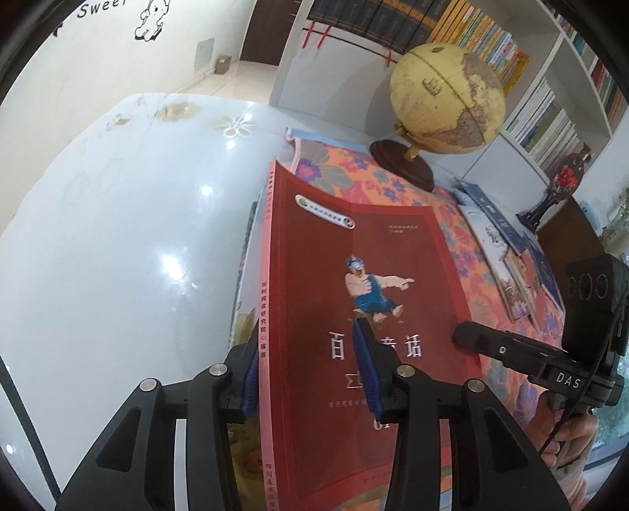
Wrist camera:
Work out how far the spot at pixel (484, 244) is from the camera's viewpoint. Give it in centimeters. I'd estimate 32.9 centimeters.
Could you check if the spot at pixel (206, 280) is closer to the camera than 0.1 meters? No.
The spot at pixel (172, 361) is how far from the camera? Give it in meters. Approximately 0.136 meters.
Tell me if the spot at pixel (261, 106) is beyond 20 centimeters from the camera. Yes.
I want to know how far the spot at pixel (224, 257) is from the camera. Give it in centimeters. 19.3 centimeters from the camera.
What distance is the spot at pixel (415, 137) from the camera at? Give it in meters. Roughly 0.320 meters from the viewpoint.
